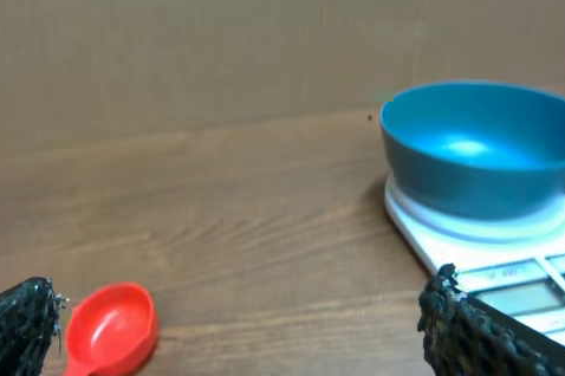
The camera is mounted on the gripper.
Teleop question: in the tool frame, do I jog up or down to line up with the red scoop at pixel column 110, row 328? Go down.
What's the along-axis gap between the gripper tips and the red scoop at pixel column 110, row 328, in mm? About 134mm, forward only.
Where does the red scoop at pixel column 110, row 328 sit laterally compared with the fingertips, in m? My estimate is 0.10m to the left.
